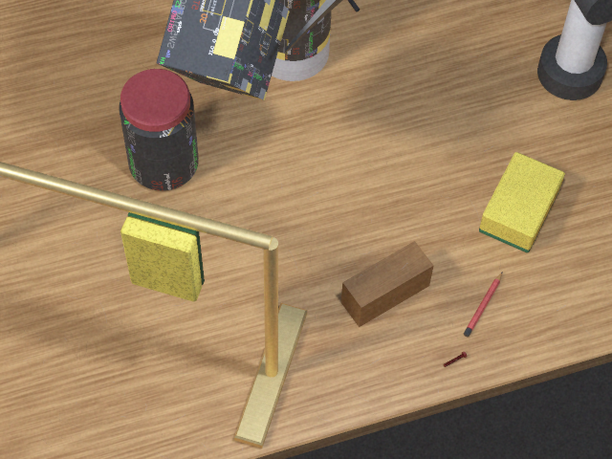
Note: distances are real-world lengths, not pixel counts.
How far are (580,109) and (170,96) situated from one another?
1.616ft

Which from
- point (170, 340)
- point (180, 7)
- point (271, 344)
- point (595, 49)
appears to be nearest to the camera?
point (180, 7)

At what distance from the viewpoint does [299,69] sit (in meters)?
1.660

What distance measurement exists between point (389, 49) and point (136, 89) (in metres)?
0.349

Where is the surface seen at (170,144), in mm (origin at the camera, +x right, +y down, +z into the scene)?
(-144, -90, 1519)

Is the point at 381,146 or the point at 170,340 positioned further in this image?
the point at 381,146

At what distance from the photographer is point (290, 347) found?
1498mm

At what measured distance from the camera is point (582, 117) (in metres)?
1.662

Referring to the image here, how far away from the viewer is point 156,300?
1536 mm

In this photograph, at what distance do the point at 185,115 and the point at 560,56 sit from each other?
17.67 inches

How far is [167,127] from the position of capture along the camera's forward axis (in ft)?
4.906

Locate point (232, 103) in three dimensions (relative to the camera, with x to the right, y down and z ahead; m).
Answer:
(-0.085, -0.147, 1.662)

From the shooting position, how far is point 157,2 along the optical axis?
1.733 metres

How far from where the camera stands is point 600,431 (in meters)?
2.244

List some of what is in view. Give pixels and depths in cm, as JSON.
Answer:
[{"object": "block", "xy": [386, 283], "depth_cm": 149.7}]

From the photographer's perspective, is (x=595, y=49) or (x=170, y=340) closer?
(x=170, y=340)

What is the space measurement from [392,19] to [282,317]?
42.8cm

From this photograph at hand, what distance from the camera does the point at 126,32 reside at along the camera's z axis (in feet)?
5.609
